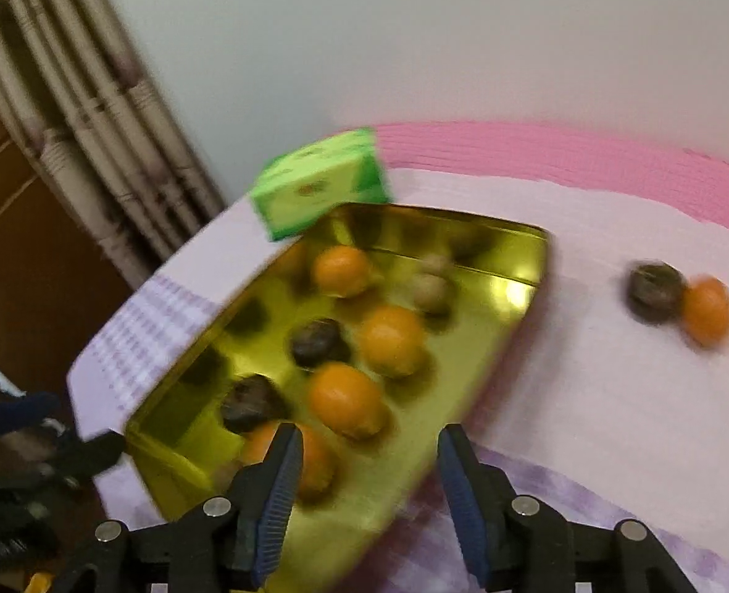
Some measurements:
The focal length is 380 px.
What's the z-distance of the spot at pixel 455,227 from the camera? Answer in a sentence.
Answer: From the lens, the spot at pixel 455,227 is about 0.234 meters away.
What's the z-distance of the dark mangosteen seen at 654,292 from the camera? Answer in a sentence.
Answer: From the lens, the dark mangosteen seen at 654,292 is about 0.167 meters away.
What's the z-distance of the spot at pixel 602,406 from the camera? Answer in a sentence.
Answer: From the lens, the spot at pixel 602,406 is about 0.155 meters away.
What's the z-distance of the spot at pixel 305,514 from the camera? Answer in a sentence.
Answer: From the lens, the spot at pixel 305,514 is about 0.168 meters away.
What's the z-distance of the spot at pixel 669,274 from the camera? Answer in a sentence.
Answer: From the lens, the spot at pixel 669,274 is about 0.167 meters away.
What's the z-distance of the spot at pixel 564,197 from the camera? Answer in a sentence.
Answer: From the lens, the spot at pixel 564,197 is about 0.285 meters away.
